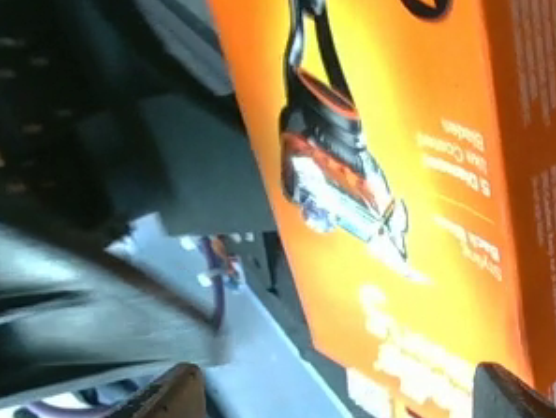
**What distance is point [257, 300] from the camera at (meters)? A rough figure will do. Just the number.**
0.40

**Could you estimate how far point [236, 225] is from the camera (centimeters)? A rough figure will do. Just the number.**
26

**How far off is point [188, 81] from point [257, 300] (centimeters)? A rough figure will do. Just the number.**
18

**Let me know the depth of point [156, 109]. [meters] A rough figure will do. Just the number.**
0.25

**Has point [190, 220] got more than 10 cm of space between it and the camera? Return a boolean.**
True

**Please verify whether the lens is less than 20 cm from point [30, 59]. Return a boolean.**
False

